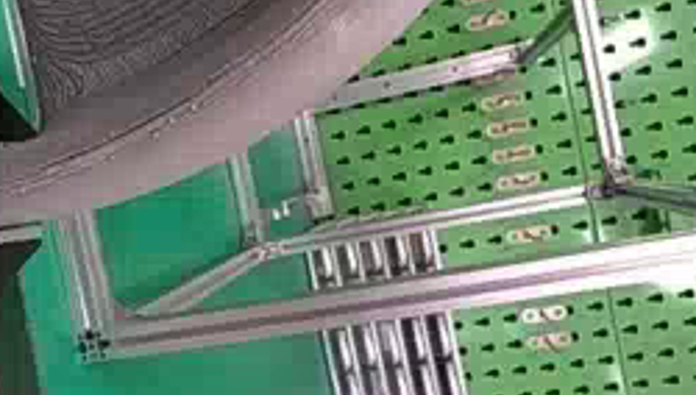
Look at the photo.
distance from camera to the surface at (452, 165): 115 cm
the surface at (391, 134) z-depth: 117 cm
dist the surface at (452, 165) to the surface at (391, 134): 13 cm
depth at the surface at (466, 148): 115 cm
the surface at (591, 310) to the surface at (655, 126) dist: 35 cm
